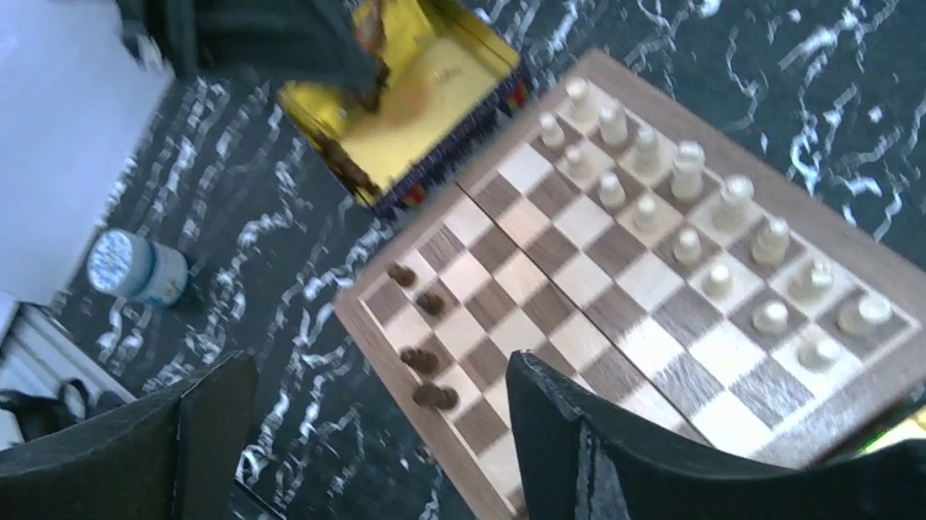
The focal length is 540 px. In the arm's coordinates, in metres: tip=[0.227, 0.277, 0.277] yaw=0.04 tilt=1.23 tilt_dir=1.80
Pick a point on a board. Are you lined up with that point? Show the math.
Board: at (558, 277)
Where the gripper would land, going straight down: (565, 423)
Error right in the image ≈ 0.011 m
Error up in the image ≈ 0.096 m
Image right, in the arm's axes = (cos(yaw), sin(yaw)) = (cos(0.04), sin(0.04)) = (0.999, 0.040)
Image up, in the arm's axes = (-sin(yaw), cos(yaw)) = (-0.040, 0.999)
Move = error right × image right + error up × image up = 0.011 × (0.999, 0.040) + 0.096 × (-0.040, 0.999) = (0.007, 0.096) m
Target = tip + move = (0.227, 0.277) + (0.007, 0.096) = (0.234, 0.373) m
Length of the move = √(0.007² + 0.096²) = 0.096 m
Lined up (within 0.02 m)? 0.096 ≥ 0.02, so no
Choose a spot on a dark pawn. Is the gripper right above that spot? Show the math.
Dark pawn: at (432, 396)
Where the gripper would land, going straight down: (565, 423)
Error right in the image ≈ -0.068 m
Error up in the image ≈ 0.016 m
Image right, in the arm's axes = (cos(yaw), sin(yaw)) = (cos(0.04), sin(0.04)) = (0.999, 0.040)
Image up, in the arm's axes = (-sin(yaw), cos(yaw)) = (-0.040, 0.999)
Move = error right × image right + error up × image up = -0.068 × (0.999, 0.040) + 0.016 × (-0.040, 0.999) = (-0.069, 0.013) m
Target = tip + move = (0.227, 0.277) + (-0.069, 0.013) = (0.158, 0.290) m
Length of the move = √((-0.069)² + 0.013²) = 0.070 m
Lined up (within 0.02 m)? 0.070 ≥ 0.02, so no
